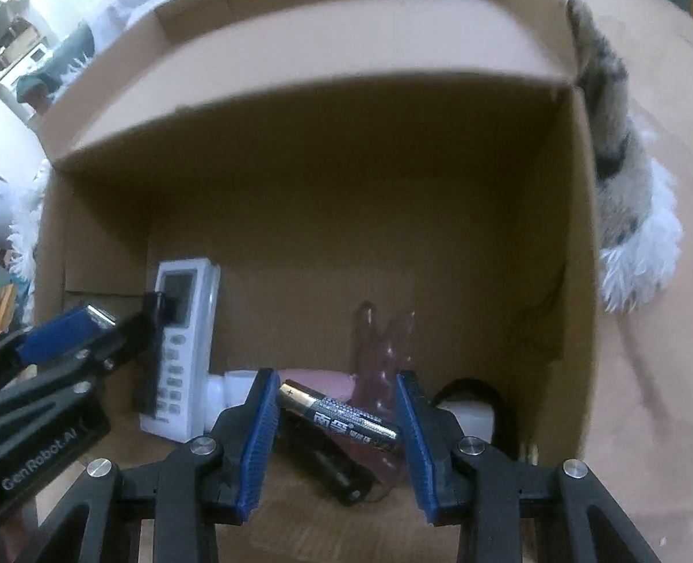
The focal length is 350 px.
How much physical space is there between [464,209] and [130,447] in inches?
10.05

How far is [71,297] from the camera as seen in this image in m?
0.185

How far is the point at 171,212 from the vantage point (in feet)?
0.830

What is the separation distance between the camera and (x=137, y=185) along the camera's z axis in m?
0.218

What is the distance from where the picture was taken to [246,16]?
22.6 cm

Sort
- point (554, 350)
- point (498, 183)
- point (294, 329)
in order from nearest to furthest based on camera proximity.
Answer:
point (554, 350), point (498, 183), point (294, 329)

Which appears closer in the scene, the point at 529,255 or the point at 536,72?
the point at 536,72

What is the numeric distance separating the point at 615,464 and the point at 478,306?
142 millimetres

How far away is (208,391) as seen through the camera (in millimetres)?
214

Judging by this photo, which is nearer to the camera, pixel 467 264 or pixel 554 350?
pixel 554 350

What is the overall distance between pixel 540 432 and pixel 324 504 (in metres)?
0.108

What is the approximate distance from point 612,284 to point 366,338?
0.164m

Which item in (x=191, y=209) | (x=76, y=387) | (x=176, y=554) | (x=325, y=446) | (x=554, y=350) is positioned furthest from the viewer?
(x=191, y=209)

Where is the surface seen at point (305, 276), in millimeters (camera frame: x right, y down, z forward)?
(-25, -3, 221)

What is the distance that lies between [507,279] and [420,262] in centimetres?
5.3

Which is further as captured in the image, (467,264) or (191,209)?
(191,209)

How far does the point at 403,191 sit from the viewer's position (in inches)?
8.20

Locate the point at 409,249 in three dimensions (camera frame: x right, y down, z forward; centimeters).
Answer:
(3.7, -1.9, 20.6)

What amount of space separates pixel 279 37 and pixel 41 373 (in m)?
0.198

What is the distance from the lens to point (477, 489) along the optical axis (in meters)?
0.061

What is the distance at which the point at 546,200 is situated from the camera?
0.139m

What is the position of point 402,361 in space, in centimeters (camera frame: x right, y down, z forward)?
(3.2, 4.5, 19.6)

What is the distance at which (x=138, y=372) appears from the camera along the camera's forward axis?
200mm
